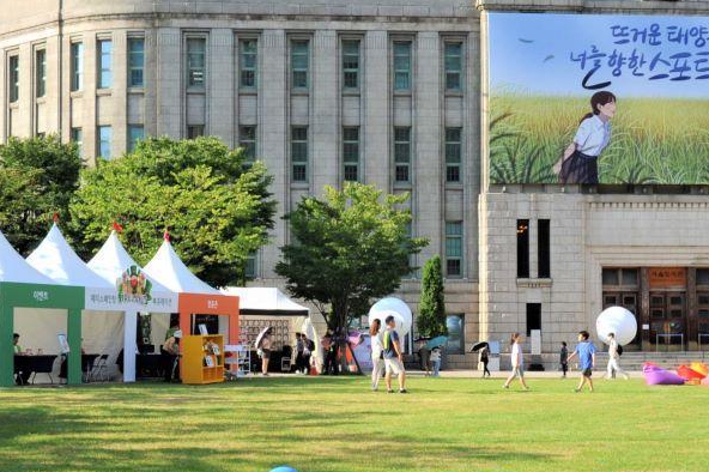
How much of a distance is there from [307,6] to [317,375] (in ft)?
78.4

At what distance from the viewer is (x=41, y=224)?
59.6 metres

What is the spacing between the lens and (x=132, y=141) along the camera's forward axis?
6588 cm

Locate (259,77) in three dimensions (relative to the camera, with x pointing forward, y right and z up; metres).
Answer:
(65.49, -4.63, 7.73)

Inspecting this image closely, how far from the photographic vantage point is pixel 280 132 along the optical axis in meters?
65.2

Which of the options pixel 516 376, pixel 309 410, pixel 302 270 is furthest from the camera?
pixel 302 270

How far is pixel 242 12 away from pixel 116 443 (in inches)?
1904

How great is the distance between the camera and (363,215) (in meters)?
54.5

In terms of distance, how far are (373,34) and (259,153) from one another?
8048 millimetres

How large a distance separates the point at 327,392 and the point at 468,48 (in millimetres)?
34694

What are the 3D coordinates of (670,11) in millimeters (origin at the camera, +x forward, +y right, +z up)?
(62942, 14892, 10597)

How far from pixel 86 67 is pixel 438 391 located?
3744cm

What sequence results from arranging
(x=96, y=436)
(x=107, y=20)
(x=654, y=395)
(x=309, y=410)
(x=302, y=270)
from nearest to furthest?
(x=96, y=436), (x=309, y=410), (x=654, y=395), (x=302, y=270), (x=107, y=20)

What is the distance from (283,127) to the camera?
65.3 meters

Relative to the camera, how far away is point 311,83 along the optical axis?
65475 millimetres

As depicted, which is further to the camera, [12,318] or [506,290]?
[506,290]

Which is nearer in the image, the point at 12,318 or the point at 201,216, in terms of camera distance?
the point at 12,318

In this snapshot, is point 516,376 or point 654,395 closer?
point 654,395

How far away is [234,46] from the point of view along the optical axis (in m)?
65.5

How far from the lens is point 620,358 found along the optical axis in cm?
6045

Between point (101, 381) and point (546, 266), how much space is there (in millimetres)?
29193

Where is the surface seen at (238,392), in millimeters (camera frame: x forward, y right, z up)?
(33273, -2863, -3876)

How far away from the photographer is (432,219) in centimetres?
6518
